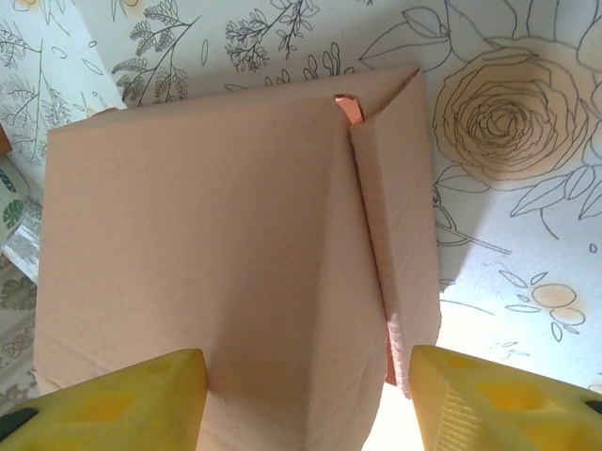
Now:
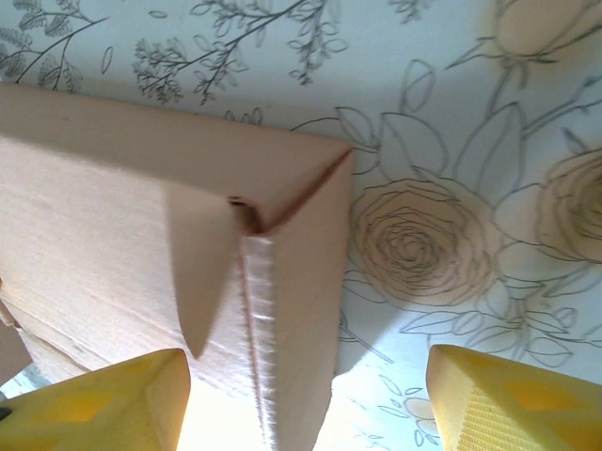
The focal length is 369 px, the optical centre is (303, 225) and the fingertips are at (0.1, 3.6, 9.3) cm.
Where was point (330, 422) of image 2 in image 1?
[460, 340]
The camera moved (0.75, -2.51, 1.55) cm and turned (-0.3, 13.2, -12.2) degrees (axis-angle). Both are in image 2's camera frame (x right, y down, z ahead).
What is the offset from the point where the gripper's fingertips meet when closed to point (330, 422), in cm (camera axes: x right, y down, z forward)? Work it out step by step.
Match in image 1: (460, 340)
Lens distortion: small
Corrected for the turn = (460, 340) rotated by (0.3, -13.2, 12.2) degrees = (342, 351)
Parallax in y = 351 - 422 = -71 px
Pixels from centre = 351 - 225 = 126 px
Depth = (focal length · move down - pixels from centre · move ahead) / parallax = (369 · (-2.51) - 126 · 1.55) / (-71) = (-926.19 - 195.3) / (-71) = -1121.49 / (-71) = 15.8 cm
Right of the camera = (x - centre x) · depth / focal length = (330 - 303) · 15.8 / 369 = 1.2 cm
Down from the camera = (y - centre y) · depth / focal length = (422 - 225) · 15.8 / 369 = 8.4 cm
Offset = (right, down, depth) - fingertips = (1.2, 8.4, 15.8) - (0.1, 3.6, 9.3) = (1.1, 4.8, 6.5) cm
If I closed now, would that point be between the fingertips? no
